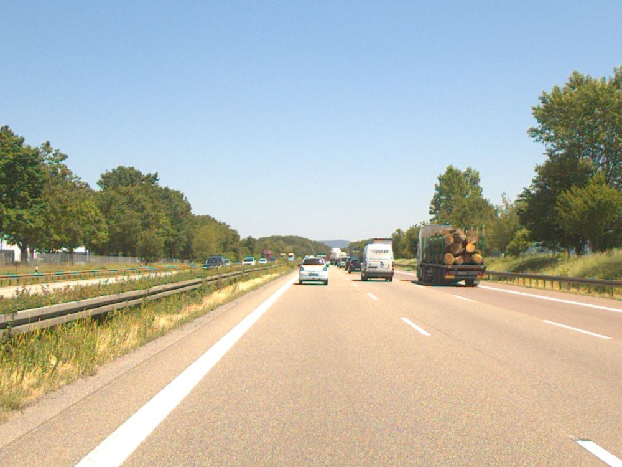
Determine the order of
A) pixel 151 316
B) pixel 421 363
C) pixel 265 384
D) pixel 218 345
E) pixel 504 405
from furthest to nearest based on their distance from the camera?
pixel 151 316 > pixel 218 345 > pixel 421 363 > pixel 265 384 > pixel 504 405

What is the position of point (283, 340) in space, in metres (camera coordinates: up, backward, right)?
(-1.91, -18.78, -0.50)

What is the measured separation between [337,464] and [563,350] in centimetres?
1095

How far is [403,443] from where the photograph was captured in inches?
330

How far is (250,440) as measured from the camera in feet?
27.6

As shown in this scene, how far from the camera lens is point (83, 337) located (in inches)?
574

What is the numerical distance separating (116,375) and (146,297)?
10237 millimetres

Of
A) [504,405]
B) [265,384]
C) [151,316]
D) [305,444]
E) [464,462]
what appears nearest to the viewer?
[464,462]

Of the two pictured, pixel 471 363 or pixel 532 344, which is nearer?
pixel 471 363

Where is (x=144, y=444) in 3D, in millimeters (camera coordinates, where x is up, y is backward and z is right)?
(-1653, -8255, -1367)

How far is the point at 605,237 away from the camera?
78955 millimetres

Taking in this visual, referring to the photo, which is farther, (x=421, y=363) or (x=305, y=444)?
(x=421, y=363)

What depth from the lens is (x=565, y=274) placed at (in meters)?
62.5

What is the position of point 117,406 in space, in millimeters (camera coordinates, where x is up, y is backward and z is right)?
(-1699, -10386, -1998)

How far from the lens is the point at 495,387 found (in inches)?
478

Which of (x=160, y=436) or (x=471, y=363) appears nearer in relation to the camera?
(x=160, y=436)

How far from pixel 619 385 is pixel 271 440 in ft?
19.1

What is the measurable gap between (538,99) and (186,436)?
73.9 meters

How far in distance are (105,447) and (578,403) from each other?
539 cm

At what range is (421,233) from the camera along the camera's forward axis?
71.8m

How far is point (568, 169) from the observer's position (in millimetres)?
78326

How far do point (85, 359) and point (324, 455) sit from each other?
6.81 meters

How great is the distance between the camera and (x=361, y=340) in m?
18.9
